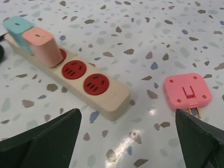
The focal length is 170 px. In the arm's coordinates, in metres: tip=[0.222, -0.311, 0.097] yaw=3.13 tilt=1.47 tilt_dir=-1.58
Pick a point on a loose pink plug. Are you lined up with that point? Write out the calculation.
Loose pink plug: at (185, 91)
Spot straight below the gripper: (130, 142)
Error right in the image ≈ 0.081 m
Error up in the image ≈ 0.071 m
Image right, in the arm's axes = (cos(yaw), sin(yaw)) = (cos(3.13), sin(3.13)) = (-1.000, 0.012)
Image up, in the arm's axes = (-sin(yaw), cos(yaw)) = (-0.012, -1.000)
Move = error right × image right + error up × image up = 0.081 × (-1.000, 0.012) + 0.071 × (-0.012, -1.000) = (-0.082, -0.070) m
Goal = tip + move = (0.222, -0.311) + (-0.082, -0.070) = (0.140, -0.381) m
Length of the move = √((-0.082)² + (-0.070)²) = 0.108 m
Lined up (within 0.02 m)? 0.108 ≥ 0.02, so no
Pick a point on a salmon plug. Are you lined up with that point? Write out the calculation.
Salmon plug: at (41, 44)
Spot straight below the gripper: (130, 142)
Error right in the image ≈ -0.116 m
Error up in the image ≈ 0.102 m
Image right, in the arm's axes = (cos(yaw), sin(yaw)) = (cos(3.13), sin(3.13)) = (-1.000, 0.012)
Image up, in the arm's axes = (-sin(yaw), cos(yaw)) = (-0.012, -1.000)
Move = error right × image right + error up × image up = -0.116 × (-1.000, 0.012) + 0.102 × (-0.012, -1.000) = (0.115, -0.103) m
Goal = tip + move = (0.222, -0.311) + (0.115, -0.103) = (0.337, -0.414) m
Length of the move = √(0.115² + (-0.103)²) = 0.154 m
Lined up (within 0.02 m)? 0.154 ≥ 0.02, so no
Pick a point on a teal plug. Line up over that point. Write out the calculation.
Teal plug: at (18, 29)
Spot straight below the gripper: (130, 142)
Error right in the image ≈ -0.159 m
Error up in the image ≈ 0.131 m
Image right, in the arm's axes = (cos(yaw), sin(yaw)) = (cos(3.13), sin(3.13)) = (-1.000, 0.012)
Image up, in the arm's axes = (-sin(yaw), cos(yaw)) = (-0.012, -1.000)
Move = error right × image right + error up × image up = -0.159 × (-1.000, 0.012) + 0.131 × (-0.012, -1.000) = (0.157, -0.133) m
Goal = tip + move = (0.222, -0.311) + (0.157, -0.133) = (0.379, -0.444) m
Length of the move = √(0.157² + (-0.133)²) = 0.206 m
Already lined up (within 0.02 m)? 0.206 ≥ 0.02, so no
